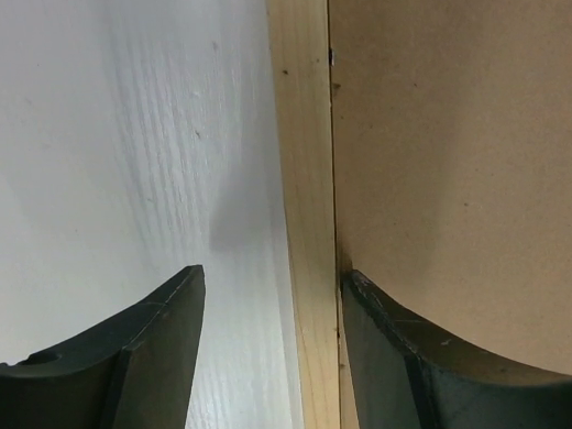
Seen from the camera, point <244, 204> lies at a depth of 0.148m.
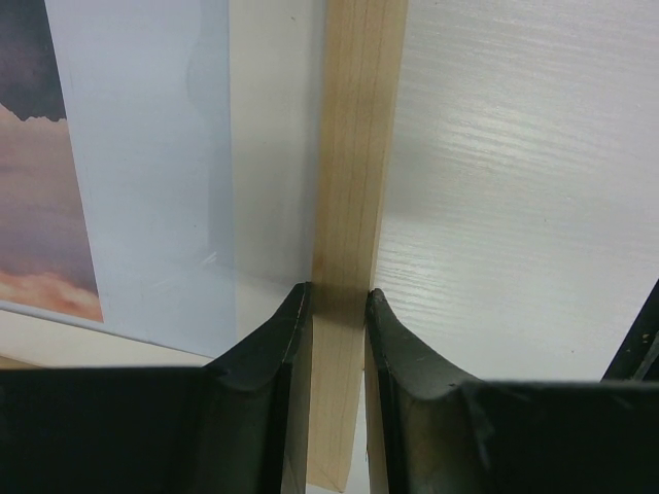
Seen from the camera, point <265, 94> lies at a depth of 0.169m.
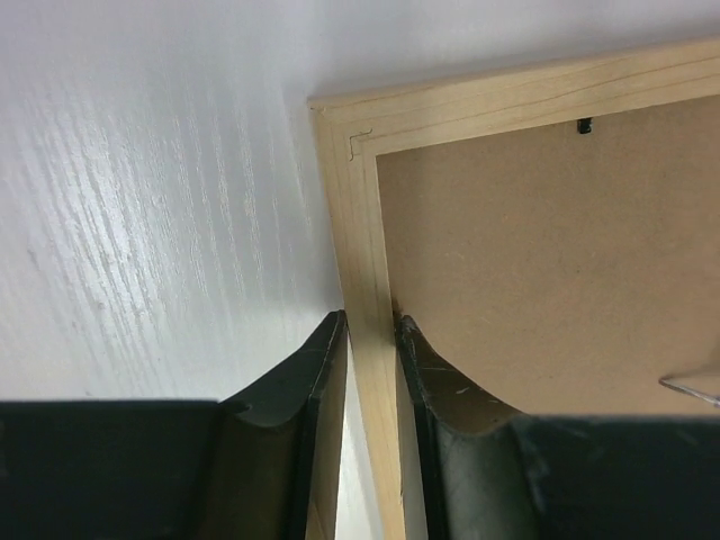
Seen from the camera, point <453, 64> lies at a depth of 0.123m.
